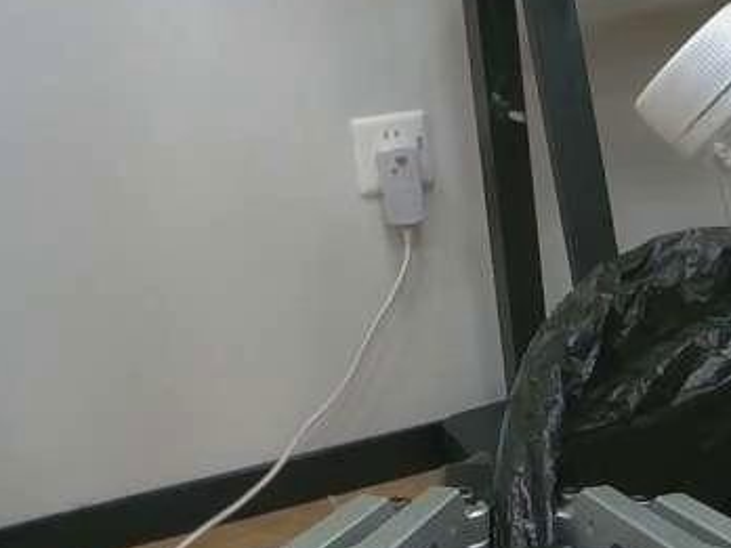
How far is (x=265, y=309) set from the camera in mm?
954

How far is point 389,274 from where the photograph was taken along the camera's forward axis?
0.974m

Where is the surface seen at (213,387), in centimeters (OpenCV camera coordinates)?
(-17.0, 13.0, 96.1)

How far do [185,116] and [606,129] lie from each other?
1.609 feet

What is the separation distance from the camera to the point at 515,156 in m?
0.826

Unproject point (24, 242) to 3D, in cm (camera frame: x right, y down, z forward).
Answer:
(-34.7, -3.2, 89.2)

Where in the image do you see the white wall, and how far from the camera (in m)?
[108,152], 0.889 m

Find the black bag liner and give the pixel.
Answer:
(631, 351)

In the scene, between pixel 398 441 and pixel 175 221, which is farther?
pixel 398 441

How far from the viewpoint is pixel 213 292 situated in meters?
0.939

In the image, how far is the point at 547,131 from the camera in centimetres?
68.8

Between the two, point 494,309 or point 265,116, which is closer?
point 265,116

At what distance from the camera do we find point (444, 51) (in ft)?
3.060

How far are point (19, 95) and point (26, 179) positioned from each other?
0.083m

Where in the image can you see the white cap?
[715,78]

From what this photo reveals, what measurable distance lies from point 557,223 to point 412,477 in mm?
361

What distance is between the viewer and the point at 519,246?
84.9cm

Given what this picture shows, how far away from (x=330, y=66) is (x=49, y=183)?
1.033 feet

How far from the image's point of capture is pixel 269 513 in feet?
3.263
